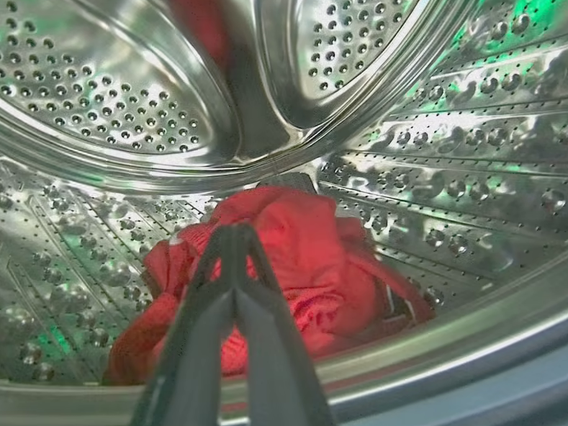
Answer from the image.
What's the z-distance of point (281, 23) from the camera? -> 34.2 centimetres.
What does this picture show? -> A dark gripper reaches towards a crumpled heap of red fabric inside a shiny, perforated metal drum.
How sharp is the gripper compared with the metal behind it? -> Blurrier than the metal
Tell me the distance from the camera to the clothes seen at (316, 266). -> 24.3 centimetres.
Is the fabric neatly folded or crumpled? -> Crumpled
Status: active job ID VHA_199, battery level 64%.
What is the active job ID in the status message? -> The active job ID is VHA_199.
